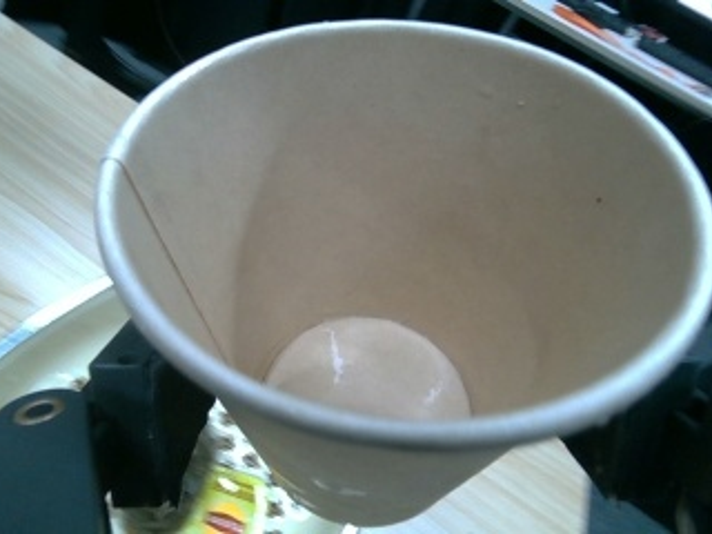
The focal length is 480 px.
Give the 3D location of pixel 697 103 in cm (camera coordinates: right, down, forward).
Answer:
(87.1, -41.8, 128.0)

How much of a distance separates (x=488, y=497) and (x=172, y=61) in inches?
69.08

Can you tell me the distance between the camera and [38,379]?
0.28 m

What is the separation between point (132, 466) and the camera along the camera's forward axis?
6.8cm

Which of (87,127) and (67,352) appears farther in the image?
(87,127)

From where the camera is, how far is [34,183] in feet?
1.23

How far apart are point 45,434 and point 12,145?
0.43 metres

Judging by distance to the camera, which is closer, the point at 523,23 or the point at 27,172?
the point at 27,172

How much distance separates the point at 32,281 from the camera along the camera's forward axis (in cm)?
32.0

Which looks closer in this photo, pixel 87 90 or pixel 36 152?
pixel 36 152

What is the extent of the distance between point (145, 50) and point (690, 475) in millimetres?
1927

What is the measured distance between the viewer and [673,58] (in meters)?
1.40

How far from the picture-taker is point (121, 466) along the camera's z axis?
2.69 inches

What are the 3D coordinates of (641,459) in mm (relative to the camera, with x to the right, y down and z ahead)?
(42, 29, 74)

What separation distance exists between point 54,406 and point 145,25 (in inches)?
72.76

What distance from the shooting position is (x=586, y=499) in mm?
377

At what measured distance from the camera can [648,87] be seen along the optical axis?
4.248 ft

